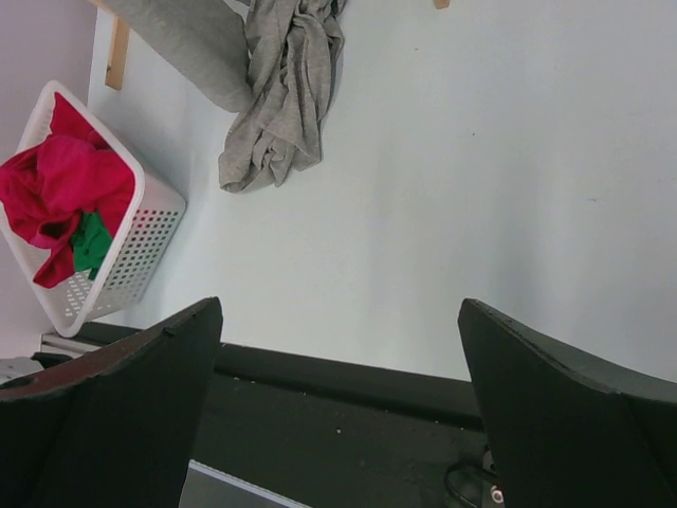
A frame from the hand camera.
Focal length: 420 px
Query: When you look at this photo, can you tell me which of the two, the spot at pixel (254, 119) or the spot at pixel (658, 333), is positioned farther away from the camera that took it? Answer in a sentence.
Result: My answer is the spot at pixel (254, 119).
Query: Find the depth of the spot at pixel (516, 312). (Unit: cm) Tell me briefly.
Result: About 36.3 cm from the camera.
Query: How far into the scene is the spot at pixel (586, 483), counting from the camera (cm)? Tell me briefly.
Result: Approximately 7.4 cm.
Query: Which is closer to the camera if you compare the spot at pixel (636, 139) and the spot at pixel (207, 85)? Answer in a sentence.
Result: The spot at pixel (636, 139) is the nearer one.
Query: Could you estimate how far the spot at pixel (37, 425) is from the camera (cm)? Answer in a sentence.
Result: The camera is 6.1 cm from the spot at pixel (37, 425).
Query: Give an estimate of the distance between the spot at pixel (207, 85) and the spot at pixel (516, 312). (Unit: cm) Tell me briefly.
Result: About 42.0 cm apart.
